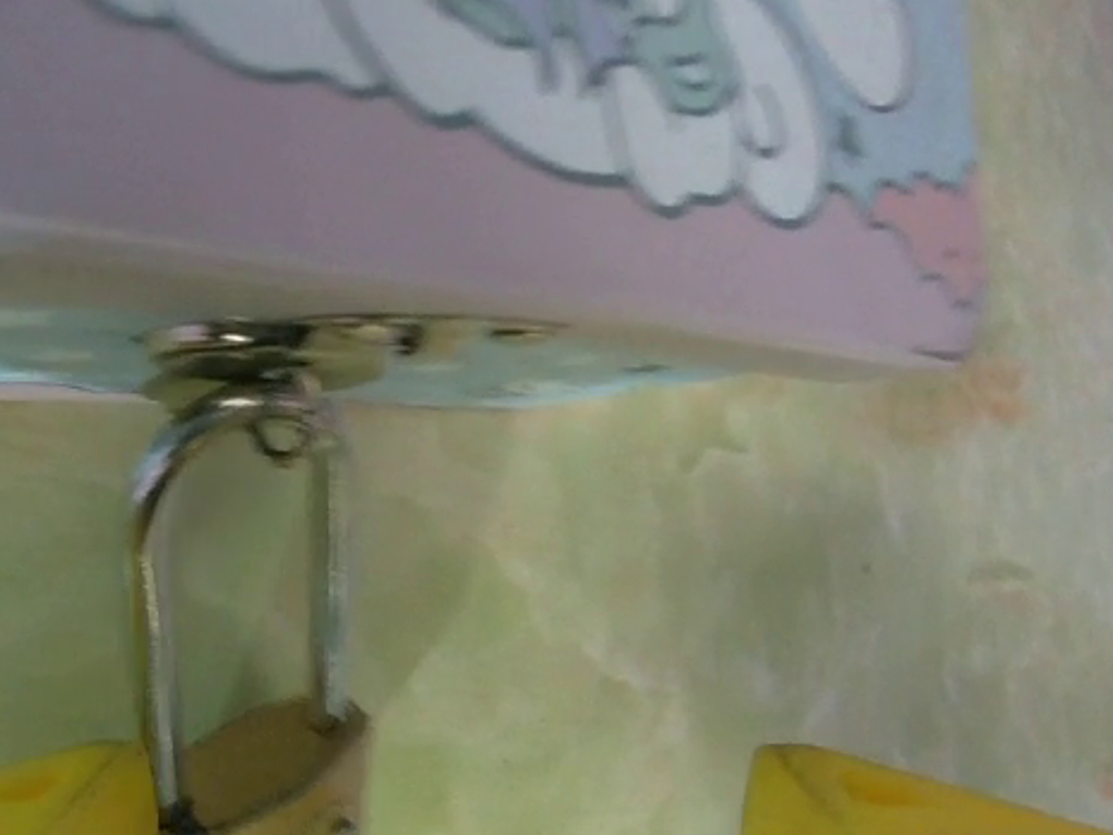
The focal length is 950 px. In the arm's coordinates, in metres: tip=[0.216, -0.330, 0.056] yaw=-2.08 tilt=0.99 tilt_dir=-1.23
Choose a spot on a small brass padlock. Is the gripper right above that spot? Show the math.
Small brass padlock: at (257, 812)
Where the gripper would land: (248, 701)
Gap right in the image: about -0.009 m
Gap up in the image: about -0.009 m
Image right, in the arm's axes = (cos(yaw), sin(yaw)) = (cos(-2.08), sin(-2.08)) = (-0.487, -0.873)
Image up, in the arm's axes = (-sin(yaw), cos(yaw)) = (0.873, -0.487)
Move = gap right * image right + gap up * image up = -0.009 * (-0.487, -0.873) + (-0.009) * (0.873, -0.487) = (-0.003, 0.012) m
Goal = tip + move = (0.216, -0.330) + (-0.003, 0.012) = (0.213, -0.318) m
Distance to move = sqrt((-0.003)^2 + 0.012^2) = 0.012 m
Lined up (within 0.02 m)? 0.012 < 0.02, so yes
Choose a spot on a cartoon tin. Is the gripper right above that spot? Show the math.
Cartoon tin: at (392, 152)
Where the gripper would land: (248, 701)
Gap right in the image: about -0.037 m (measured parallel to the ground, though from here the point appears right of the landing spot)
Gap up in the image: about 0.039 m
Image right, in the arm's axes = (cos(yaw), sin(yaw)) = (cos(-2.08), sin(-2.08)) = (-0.487, -0.873)
Image up, in the arm's axes = (-sin(yaw), cos(yaw)) = (0.873, -0.487)
Move = gap right * image right + gap up * image up = -0.037 * (-0.487, -0.873) + 0.039 * (0.873, -0.487) = (0.052, 0.013) m
Goal = tip + move = (0.216, -0.330) + (0.052, 0.013) = (0.268, -0.317) m
Distance to move = sqrt(0.052^2 + 0.013^2) = 0.054 m
Lined up (within 0.02 m)? 0.054 >= 0.02, so no
